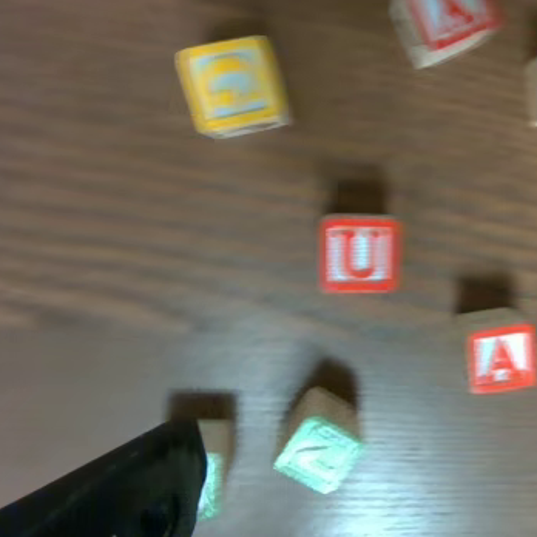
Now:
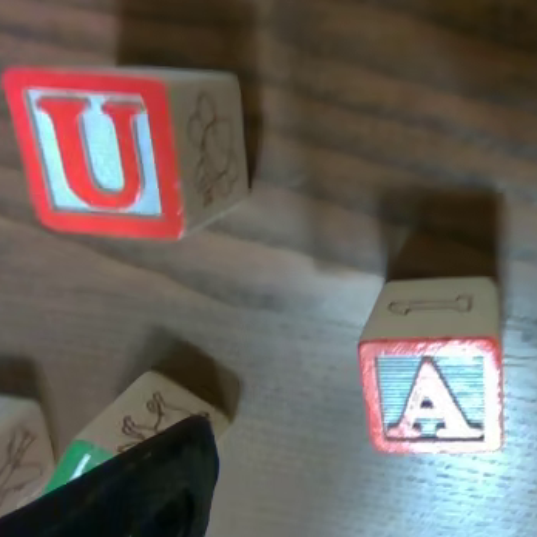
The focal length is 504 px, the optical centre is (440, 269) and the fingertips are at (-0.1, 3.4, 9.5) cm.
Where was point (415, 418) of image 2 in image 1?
[493, 372]
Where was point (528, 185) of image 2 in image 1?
[523, 261]
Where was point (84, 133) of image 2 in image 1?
[352, 245]
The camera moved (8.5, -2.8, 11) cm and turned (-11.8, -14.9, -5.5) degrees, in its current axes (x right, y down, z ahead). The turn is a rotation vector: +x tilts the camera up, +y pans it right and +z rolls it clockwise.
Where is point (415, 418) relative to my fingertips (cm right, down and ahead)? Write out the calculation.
Same point in image 1: (493, 372)
Lens distortion: small
With the camera's turn undone = (493, 372) rotated by (11.8, 14.9, 5.5) degrees = (624, 281)
Parallax in x = 624 − 415 = 209 px
Pixels from centre = 624 − 440 = 184 px
Depth = (focal length × move right − pixels from centre × move ahead) ÷ parallax = (504 × 8.5 − 184 × 11) ÷ 209 = (4284 − 2024) ÷ 209 = 2260 ÷ 209 = 10.8 cm
Right of the camera = (x − centre x) × depth ÷ focal length = (415 − 440) × 10.8 ÷ 504 = -0.5 cm
Down from the camera = (y − centre y) × depth ÷ focal length = (418 − 269) × 10.8 ÷ 504 = 3.2 cm
From the fingertips = (right, down, depth) − fingertips = (-0.5, 3.2, 10.8) − (-0.1, 3.4, 9.5) = (-0.4, -0.2, 1.3) cm
Would the fingertips close on that exact spot? maybe
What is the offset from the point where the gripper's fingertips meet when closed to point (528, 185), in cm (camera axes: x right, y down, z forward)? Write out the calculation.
Same point in image 1: (523, 261)
Lens distortion: small
With the camera's turn undone = (523, 261) rotated by (11.8, 14.9, 5.5) degrees = (677, 166)
Parallax in x = 677 − 528 = 149 px
Pixels from centre = 677 − 440 = 237 px
Depth = (focal length × move right − pixels from centre × move ahead) ÷ parallax = (504 × 8.5 − 237 × 11) ÷ 149 = (4284 − 2607) ÷ 149 = 1677 ÷ 149 = 11.3 cm
Right of the camera = (x − centre x) × depth ÷ focal length = (528 − 440) × 11.3 ÷ 504 = 2.0 cm
Down from the camera = (y − centre y) × depth ÷ focal length = (185 − 269) × 11.3 ÷ 504 = -1.9 cm
From the fingertips = (right, down, depth) − fingertips = (2.0, -1.9, 11.3) − (-0.1, 3.4, 9.5) = (2.1, -5.3, 1.8) cm
Would the fingertips close on that exact spot? no
